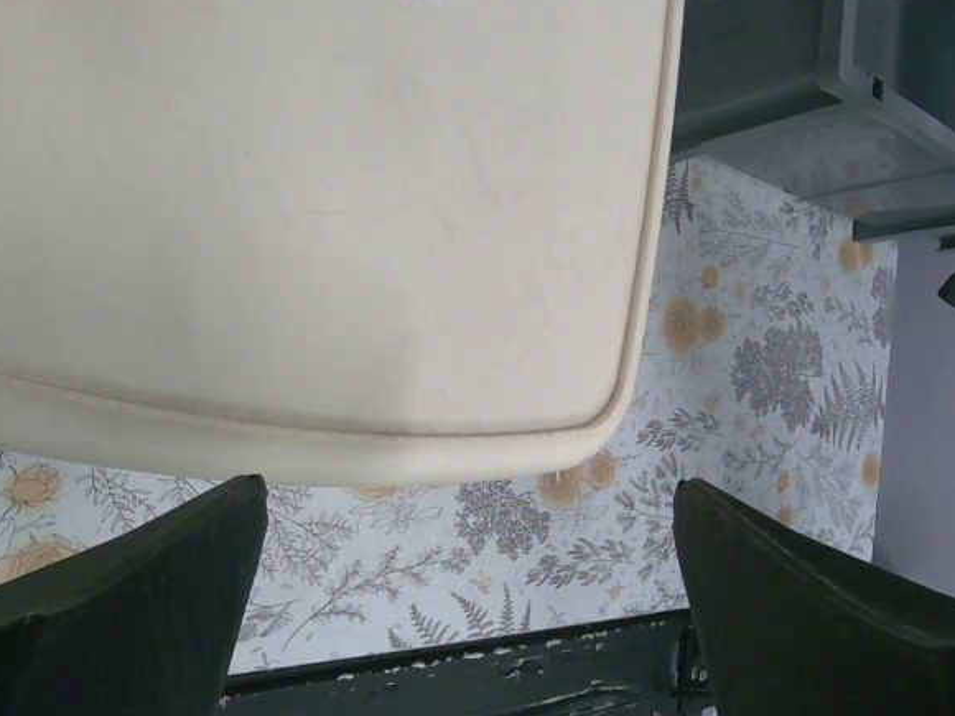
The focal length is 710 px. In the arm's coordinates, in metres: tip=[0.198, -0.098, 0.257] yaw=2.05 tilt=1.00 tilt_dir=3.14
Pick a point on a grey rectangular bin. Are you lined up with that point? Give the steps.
Grey rectangular bin: at (833, 91)
Spot straight below the gripper: (349, 458)
Offset right in the picture ≈ 0.325 m
Offset up in the picture ≈ 0.190 m
Picture right, in the arm's axes = (cos(yaw), sin(yaw)) = (cos(2.05), sin(2.05)) = (-0.461, 0.887)
Picture up, in the arm's axes = (-sin(yaw), cos(yaw)) = (-0.887, -0.461)
Move = offset right × picture right + offset up × picture up = 0.325 × (-0.461, 0.887) + 0.190 × (-0.887, -0.461) = (-0.318, 0.201) m
Goal = tip + move = (0.198, -0.098) + (-0.318, 0.201) = (-0.120, 0.103) m
Distance to move = √((-0.318)² + 0.201²) = 0.376 m
Lined up (within 0.02 m)? 0.376 ≥ 0.02, so no
